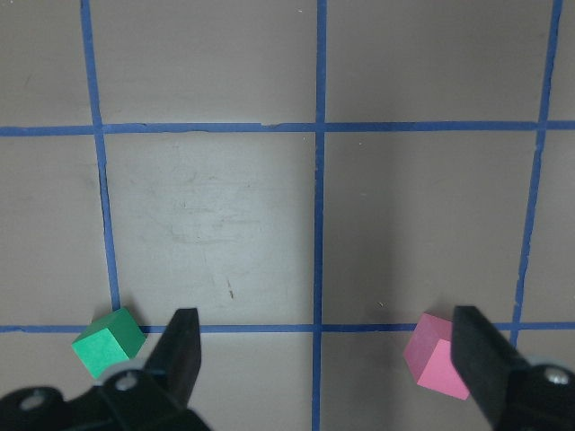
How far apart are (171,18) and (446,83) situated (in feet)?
0.954

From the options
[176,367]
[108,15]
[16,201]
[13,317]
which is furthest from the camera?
[13,317]

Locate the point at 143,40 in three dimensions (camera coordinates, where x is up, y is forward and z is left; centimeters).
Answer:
(17.7, 42.8, 15.5)

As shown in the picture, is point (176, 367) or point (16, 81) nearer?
point (176, 367)

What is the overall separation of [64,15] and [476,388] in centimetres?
48.5

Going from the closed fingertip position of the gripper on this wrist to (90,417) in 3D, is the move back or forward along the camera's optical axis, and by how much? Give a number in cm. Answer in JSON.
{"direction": "back", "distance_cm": 6.5}

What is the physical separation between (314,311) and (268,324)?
0.188ft

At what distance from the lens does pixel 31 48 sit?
430 millimetres

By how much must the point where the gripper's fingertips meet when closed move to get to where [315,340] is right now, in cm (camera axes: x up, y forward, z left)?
(-11.4, 34.7, -1.4)

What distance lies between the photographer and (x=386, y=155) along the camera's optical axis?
1.496 ft

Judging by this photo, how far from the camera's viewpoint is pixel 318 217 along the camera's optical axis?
472 millimetres

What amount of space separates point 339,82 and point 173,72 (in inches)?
6.77

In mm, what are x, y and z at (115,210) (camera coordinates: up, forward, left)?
(4, 469, 200)

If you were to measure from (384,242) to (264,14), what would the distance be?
27.5cm

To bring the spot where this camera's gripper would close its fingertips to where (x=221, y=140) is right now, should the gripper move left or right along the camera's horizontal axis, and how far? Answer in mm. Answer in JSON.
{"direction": "left", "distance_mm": 90}

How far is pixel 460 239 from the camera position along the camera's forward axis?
18.82 inches

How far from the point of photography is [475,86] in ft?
1.442

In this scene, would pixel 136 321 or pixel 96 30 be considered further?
pixel 136 321

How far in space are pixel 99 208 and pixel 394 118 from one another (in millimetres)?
339

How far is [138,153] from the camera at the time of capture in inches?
17.90

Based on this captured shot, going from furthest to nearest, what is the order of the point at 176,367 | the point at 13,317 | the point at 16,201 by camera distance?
the point at 13,317 → the point at 16,201 → the point at 176,367

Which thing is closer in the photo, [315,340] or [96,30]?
[96,30]

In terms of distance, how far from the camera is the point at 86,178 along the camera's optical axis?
0.460m

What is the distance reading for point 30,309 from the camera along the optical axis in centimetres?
49.6

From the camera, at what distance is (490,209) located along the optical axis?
1.543 ft

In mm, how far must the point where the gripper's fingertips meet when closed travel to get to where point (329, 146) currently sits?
316

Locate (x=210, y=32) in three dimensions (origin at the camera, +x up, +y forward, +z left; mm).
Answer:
(185, 427, 85)
